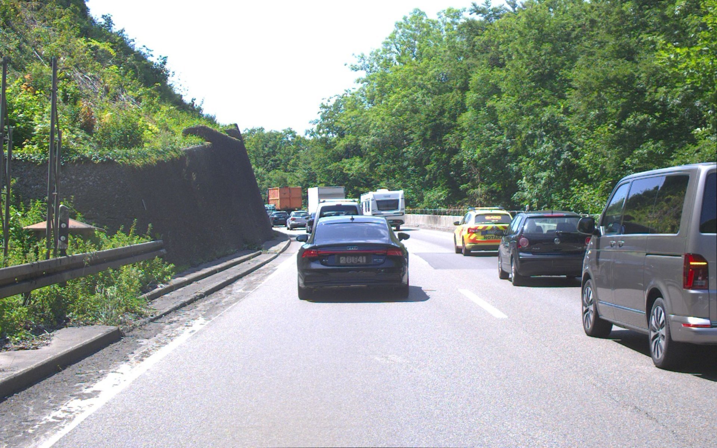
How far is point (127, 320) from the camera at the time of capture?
15.0 metres

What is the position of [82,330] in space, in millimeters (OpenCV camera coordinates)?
(-3116, 1252, 14578)

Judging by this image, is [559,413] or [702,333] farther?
[702,333]

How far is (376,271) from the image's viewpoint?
2031 cm

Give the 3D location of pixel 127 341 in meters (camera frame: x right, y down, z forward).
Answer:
(-2.59, 1.37, 14.50)

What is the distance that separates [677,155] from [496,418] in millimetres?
49030

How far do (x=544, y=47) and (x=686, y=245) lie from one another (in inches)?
2394

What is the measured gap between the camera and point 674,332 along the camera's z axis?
1196cm

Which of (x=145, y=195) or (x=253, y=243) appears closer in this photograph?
(x=145, y=195)

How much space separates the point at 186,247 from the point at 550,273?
8.71 m

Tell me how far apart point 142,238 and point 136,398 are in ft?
41.3

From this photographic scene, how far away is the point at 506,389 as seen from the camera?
11.0 m

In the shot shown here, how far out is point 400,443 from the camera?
8.44 m

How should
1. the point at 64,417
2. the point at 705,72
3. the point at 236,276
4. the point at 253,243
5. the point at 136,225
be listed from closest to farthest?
the point at 64,417 → the point at 136,225 → the point at 236,276 → the point at 705,72 → the point at 253,243

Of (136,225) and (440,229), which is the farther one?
(440,229)

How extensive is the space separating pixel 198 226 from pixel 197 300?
35.1 ft

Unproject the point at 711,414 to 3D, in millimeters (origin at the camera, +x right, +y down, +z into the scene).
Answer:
(2714, 1485, 9777)

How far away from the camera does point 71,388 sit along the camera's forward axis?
1102 centimetres

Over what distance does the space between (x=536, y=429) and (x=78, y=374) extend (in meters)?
4.83

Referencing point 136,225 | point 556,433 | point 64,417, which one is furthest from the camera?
point 136,225

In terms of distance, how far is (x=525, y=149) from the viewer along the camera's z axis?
72.5 meters

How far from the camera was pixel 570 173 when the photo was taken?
76.4m

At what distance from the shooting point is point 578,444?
8481 mm
